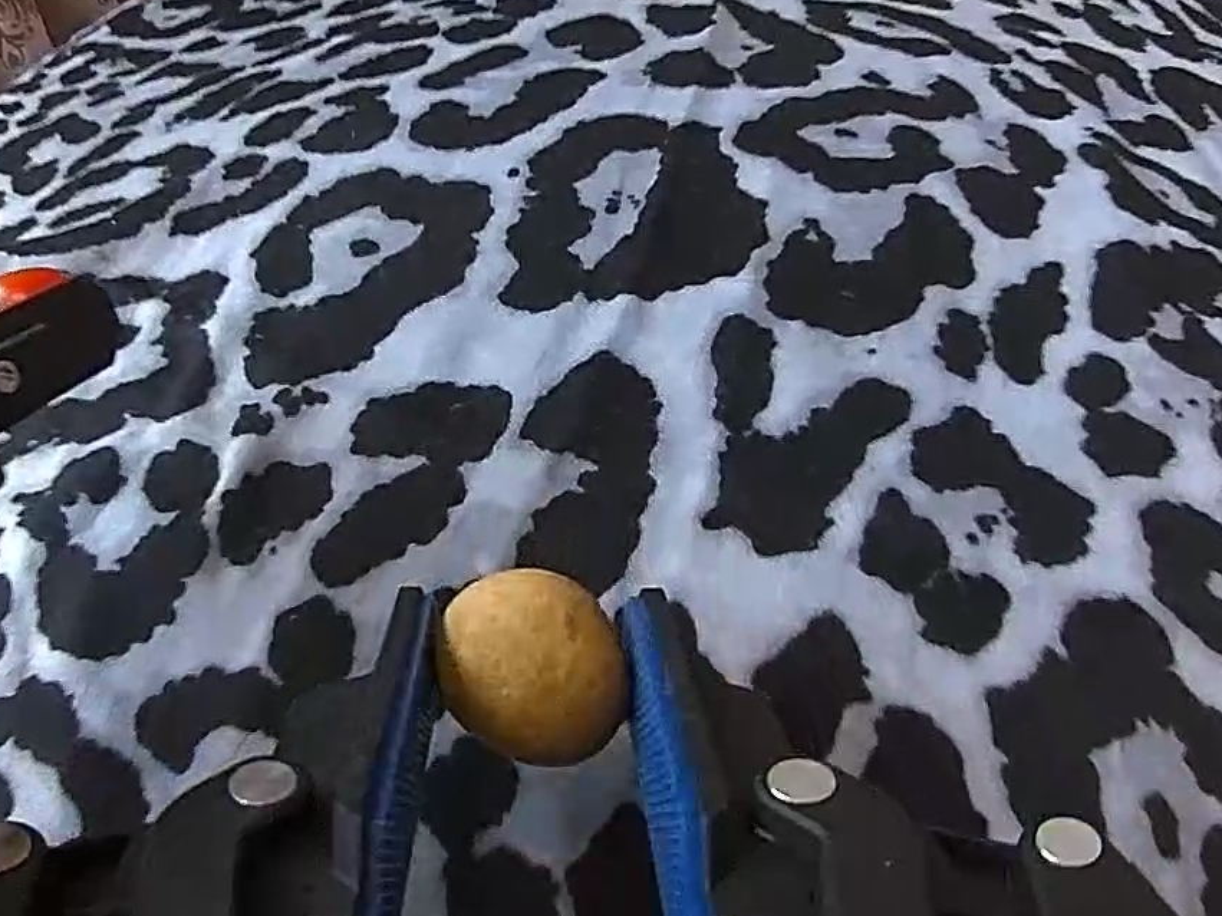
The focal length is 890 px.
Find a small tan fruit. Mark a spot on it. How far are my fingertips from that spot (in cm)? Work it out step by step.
Where the fingertips would meet: pixel (529, 641), depth ≈ 12.9 cm
Small tan fruit: pixel (529, 651), depth ≈ 10.8 cm
Ahead = object depth - fingertip depth = 10.8 - 12.9 = -2.1 cm
Right of the fingertips ≈ 0.0 cm
Down from the fingertips ≈ -0.5 cm
Straight-line distance = √(ahead² + right² + down²) = √((-2.1)² + 0.0² + (-0.5)²) = 2.2 cm
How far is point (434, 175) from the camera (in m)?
0.25
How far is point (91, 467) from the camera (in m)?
0.20
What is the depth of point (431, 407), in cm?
19.8
